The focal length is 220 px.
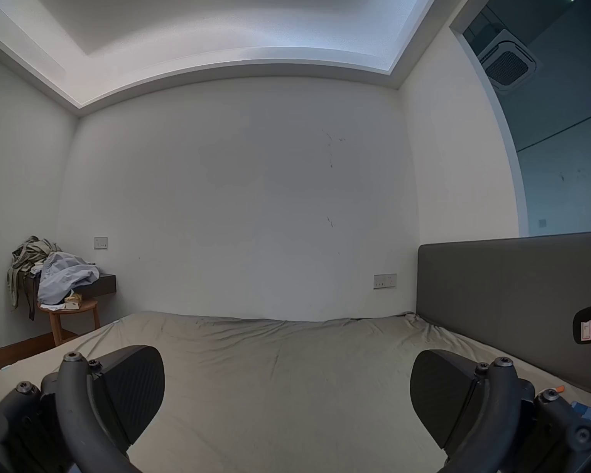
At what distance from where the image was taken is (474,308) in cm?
80.9

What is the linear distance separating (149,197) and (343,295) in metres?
1.564

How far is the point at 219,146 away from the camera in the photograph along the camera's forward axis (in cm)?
143.6

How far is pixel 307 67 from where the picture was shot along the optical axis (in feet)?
4.604

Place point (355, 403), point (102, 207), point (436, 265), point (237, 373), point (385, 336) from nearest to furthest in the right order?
point (355, 403) < point (237, 373) < point (385, 336) < point (436, 265) < point (102, 207)

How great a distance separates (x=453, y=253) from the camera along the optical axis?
1.022 m

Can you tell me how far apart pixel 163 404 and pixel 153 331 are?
666 millimetres

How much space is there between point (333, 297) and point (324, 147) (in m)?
1.029

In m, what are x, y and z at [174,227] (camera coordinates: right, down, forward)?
(-0.839, -0.065, 1.378)

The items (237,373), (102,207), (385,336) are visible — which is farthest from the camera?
(102,207)

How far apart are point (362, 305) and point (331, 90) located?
1648 mm

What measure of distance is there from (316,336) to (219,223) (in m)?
0.925

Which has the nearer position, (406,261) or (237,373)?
(237,373)

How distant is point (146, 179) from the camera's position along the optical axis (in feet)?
4.561

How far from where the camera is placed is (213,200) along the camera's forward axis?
4.613 feet

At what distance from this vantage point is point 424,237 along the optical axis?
140.7 cm

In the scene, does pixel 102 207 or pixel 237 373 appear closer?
pixel 237 373

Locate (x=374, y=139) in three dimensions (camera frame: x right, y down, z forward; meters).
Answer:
(0.592, -0.729, 1.490)

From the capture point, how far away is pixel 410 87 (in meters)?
1.362

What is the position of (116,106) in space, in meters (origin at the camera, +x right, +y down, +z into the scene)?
(-1.729, -1.284, 1.417)

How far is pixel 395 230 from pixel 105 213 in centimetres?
225.8

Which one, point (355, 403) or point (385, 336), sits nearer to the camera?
point (355, 403)

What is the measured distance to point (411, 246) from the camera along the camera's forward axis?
1440mm
